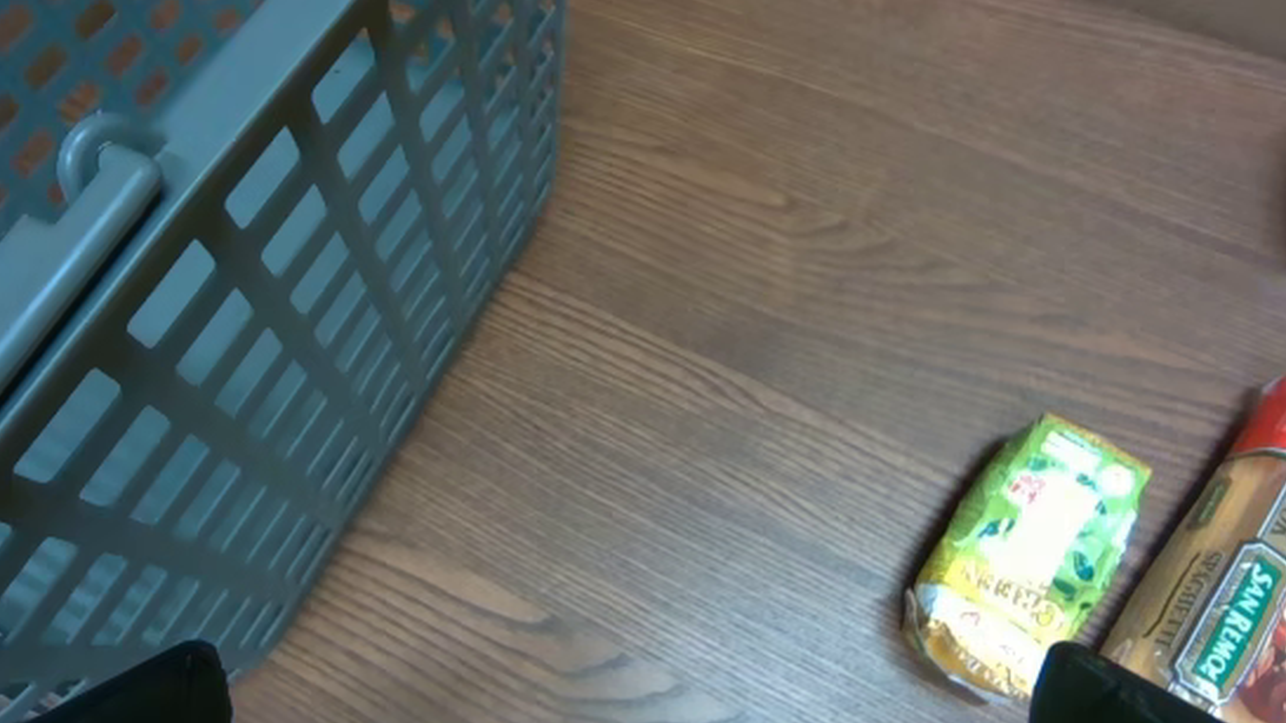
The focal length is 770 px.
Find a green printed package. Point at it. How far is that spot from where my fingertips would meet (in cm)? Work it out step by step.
Where the fingertips would meet: pixel (607, 687), depth ≈ 9.5 cm
Green printed package: pixel (1013, 582), depth ≈ 34.9 cm
Forward = object depth - fingertip depth = 34.9 - 9.5 = 25.4 cm
Right of the fingertips ≈ 18.4 cm
Down from the fingertips ≈ 4.3 cm
Distance = √(forward² + right² + down²) = √(25.4² + 18.4² + 4.3²) = 31.7 cm
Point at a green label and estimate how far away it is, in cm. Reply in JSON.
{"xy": [1242, 622], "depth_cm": 33.2}
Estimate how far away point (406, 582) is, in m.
0.384
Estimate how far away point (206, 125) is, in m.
0.158
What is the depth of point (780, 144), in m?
0.482
